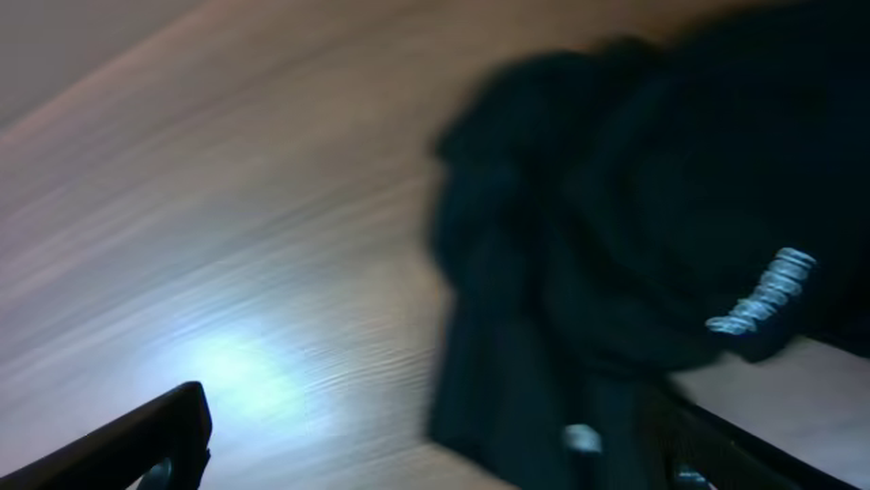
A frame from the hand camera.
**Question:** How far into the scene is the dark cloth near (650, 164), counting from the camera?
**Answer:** It's about 8.7 inches away.

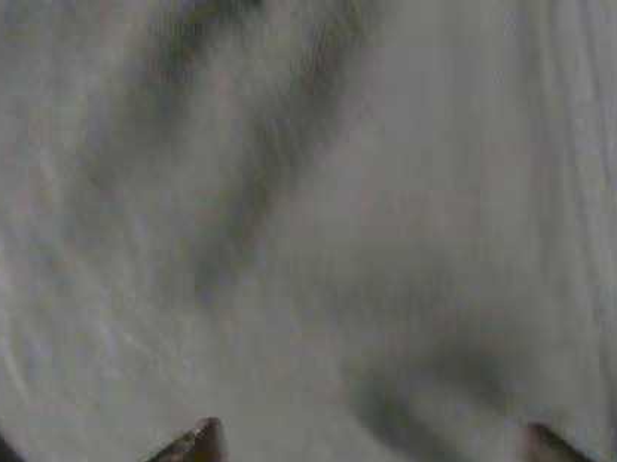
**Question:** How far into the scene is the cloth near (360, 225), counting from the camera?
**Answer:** It's about 4.2 inches away.

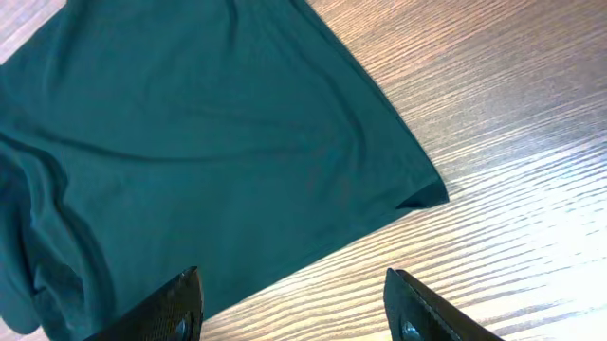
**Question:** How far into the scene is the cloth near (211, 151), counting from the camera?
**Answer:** It's about 13.5 inches away.

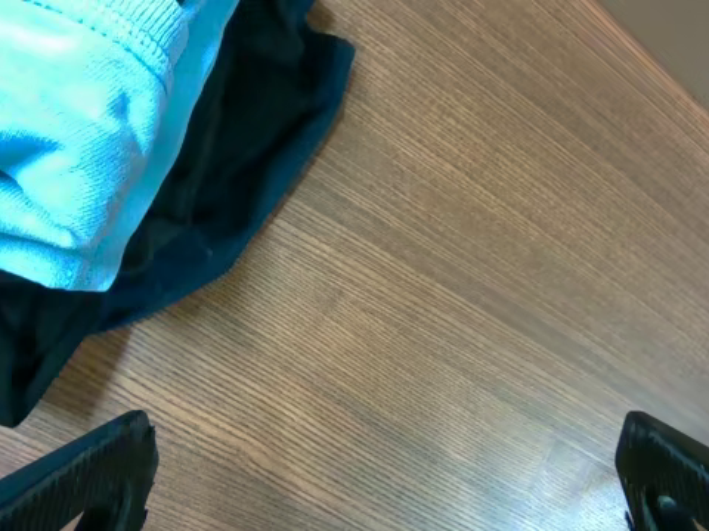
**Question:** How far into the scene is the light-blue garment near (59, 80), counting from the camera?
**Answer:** It's about 4.2 inches away.

